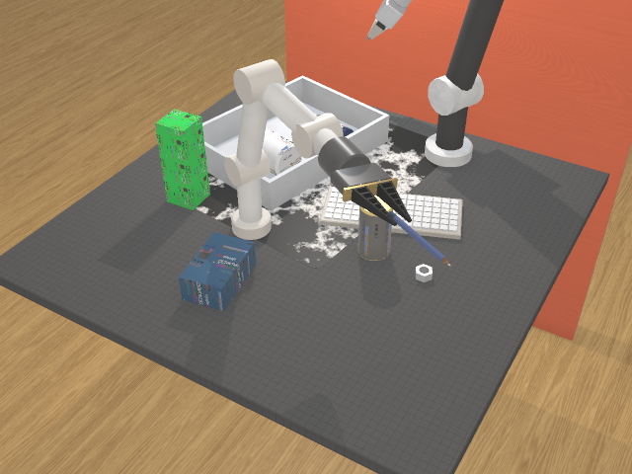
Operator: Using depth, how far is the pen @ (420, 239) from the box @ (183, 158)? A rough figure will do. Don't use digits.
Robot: Two feet.
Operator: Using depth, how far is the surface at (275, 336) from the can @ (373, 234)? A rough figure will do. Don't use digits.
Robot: One foot.
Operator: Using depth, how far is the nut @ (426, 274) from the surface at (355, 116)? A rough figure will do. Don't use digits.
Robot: Two feet.
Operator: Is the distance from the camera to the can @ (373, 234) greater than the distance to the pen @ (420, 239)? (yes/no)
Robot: Yes.
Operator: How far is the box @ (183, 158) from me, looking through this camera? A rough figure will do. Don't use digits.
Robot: Five feet.
